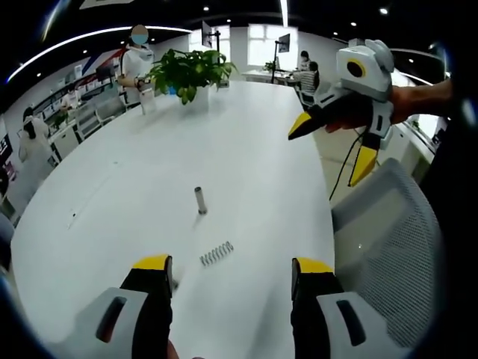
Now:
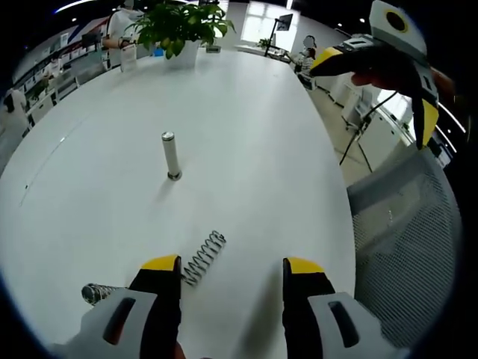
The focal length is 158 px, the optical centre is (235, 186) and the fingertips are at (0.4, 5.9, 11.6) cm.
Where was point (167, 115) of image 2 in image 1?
[190, 159]
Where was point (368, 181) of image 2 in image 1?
[351, 198]
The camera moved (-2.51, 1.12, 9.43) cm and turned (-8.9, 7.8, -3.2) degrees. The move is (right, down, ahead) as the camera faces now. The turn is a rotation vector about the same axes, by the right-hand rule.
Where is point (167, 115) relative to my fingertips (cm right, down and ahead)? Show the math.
Same point in image 1: (190, 159)
Lens distortion: too large to triangulate
Estimated depth ≈ 24.5 cm
Right of the camera ≈ -12.1 cm
Down from the camera ≈ -12.7 cm
Offset = (right, down, depth) − fingertips = (-12.1, -12.7, 24.5) − (0.4, 5.9, 11.6) = (-12.5, -18.6, 12.9) cm
Between the fingers? no
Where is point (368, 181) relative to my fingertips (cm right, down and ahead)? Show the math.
Same point in image 1: (351, 198)
Lens distortion: too large to triangulate
Estimated depth ≈ 18.1 cm
Right of the camera ≈ 20.7 cm
Down from the camera ≈ -0.8 cm
Offset = (right, down, depth) − fingertips = (20.7, -0.8, 18.1) − (0.4, 5.9, 11.6) = (20.3, -6.7, 6.5) cm
Between the fingers? no
